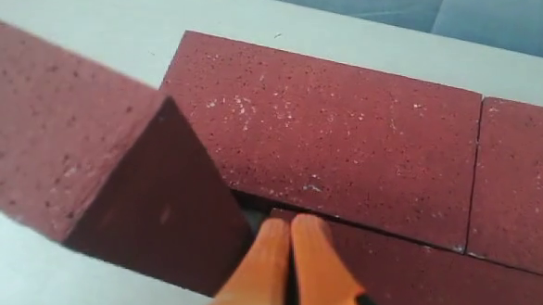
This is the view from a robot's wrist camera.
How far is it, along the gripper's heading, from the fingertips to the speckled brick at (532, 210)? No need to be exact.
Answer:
16 centimetres
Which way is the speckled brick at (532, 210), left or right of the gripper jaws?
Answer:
right
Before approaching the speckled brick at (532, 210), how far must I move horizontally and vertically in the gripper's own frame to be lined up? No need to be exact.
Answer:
16 centimetres right, then 8 centimetres down
